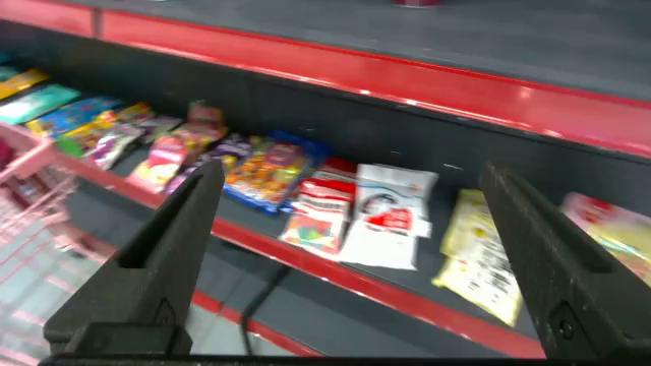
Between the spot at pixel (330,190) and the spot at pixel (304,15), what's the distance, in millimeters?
A straight line from the spot at pixel (330,190) to the spot at pixel (304,15) would be 377 millimetres long.
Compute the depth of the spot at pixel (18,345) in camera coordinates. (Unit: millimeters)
In camera coordinates, the spot at pixel (18,345) has a depth of 1101 millimetres.
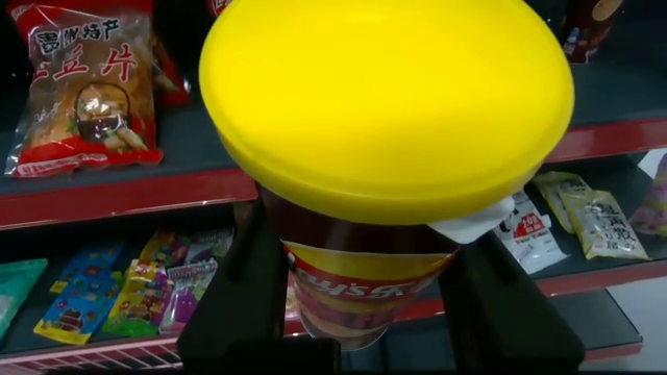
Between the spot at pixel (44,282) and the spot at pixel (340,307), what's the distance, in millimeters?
A straight line from the spot at pixel (44,282) to the spot at pixel (340,307) would be 1018 millimetres long.
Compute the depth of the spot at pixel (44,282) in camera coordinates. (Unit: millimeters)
In camera coordinates, the spot at pixel (44,282) has a depth of 812 millimetres.
